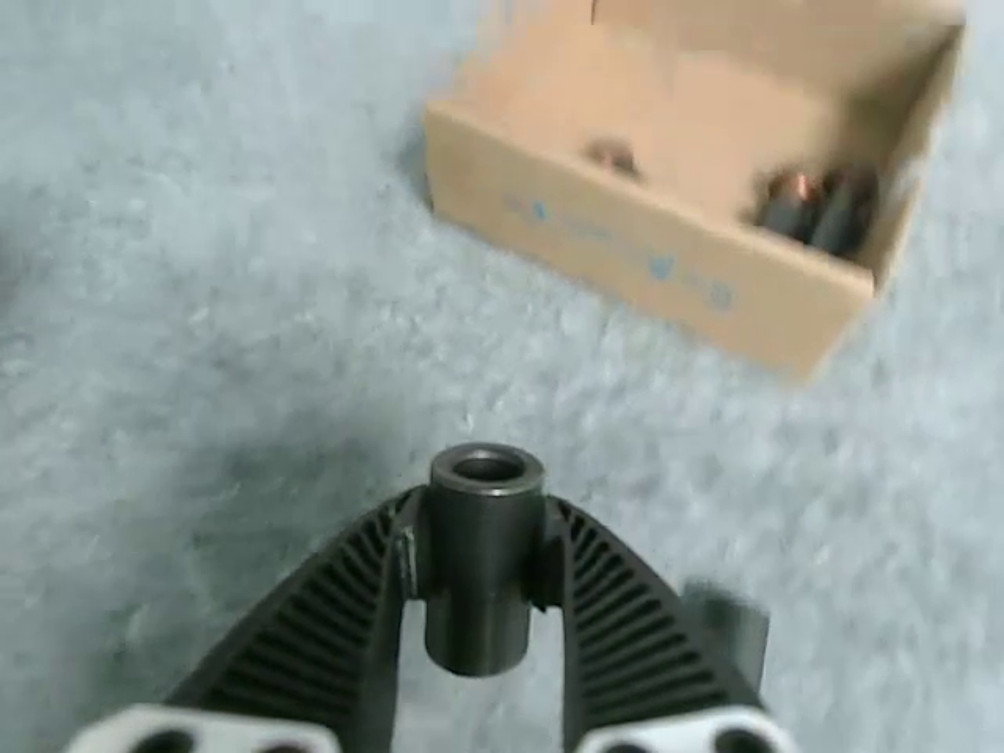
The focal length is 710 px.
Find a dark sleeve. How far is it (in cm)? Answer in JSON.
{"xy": [485, 549], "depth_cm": 11.0}
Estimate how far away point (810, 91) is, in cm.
32.2
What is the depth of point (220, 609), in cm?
20.4
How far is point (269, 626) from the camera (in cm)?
8.9
